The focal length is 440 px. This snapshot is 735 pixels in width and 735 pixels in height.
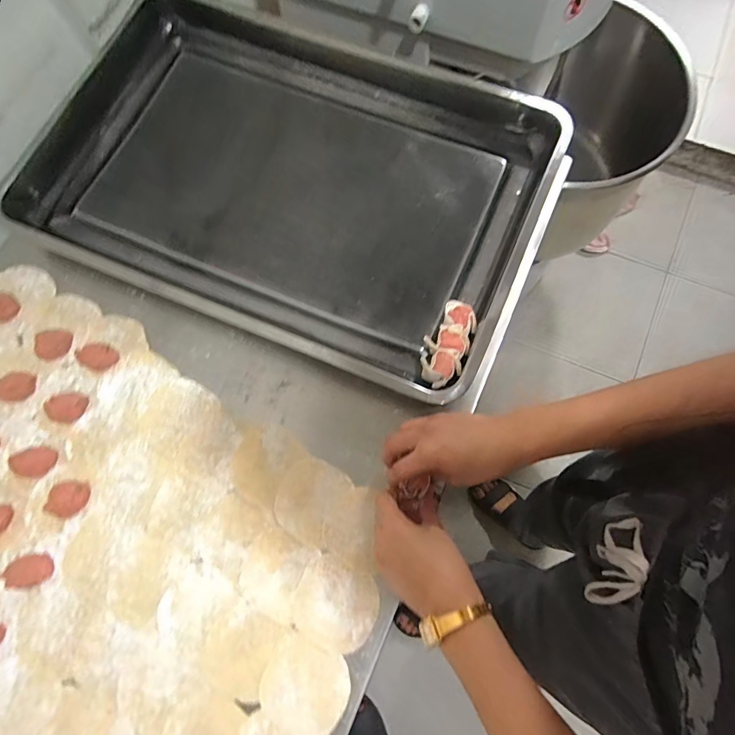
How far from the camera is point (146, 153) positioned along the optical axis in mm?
584

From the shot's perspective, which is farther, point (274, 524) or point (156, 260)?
point (156, 260)

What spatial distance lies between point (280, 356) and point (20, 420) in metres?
0.28

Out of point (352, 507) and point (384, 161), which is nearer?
point (352, 507)

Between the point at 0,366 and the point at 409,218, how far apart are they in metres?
0.50

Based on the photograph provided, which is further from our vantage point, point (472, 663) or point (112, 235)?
point (112, 235)

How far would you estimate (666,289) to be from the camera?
4.358 feet

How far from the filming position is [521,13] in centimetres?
59.4

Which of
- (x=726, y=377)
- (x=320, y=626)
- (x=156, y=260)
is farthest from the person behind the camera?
(x=156, y=260)

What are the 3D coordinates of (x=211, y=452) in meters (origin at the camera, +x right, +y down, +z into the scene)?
(-0.163, 0.091, 0.470)

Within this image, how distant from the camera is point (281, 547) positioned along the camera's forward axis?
1.425ft

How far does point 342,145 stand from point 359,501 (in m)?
0.44

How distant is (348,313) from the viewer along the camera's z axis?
0.50m

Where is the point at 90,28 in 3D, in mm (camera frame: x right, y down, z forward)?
(-350, -429, 595)

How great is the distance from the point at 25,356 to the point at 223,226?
266 mm

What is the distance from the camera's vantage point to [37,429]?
490 mm

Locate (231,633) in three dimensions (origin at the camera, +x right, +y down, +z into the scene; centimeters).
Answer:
(-12.9, 25.4, 41.8)

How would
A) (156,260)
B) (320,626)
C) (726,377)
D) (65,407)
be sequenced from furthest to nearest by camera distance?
(156,260) > (65,407) > (320,626) > (726,377)

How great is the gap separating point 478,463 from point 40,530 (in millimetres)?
443

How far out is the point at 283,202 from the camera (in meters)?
0.56

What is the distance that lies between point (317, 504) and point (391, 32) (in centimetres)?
73.2

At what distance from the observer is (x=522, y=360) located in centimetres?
127.4

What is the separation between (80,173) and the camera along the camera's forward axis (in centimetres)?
59.3
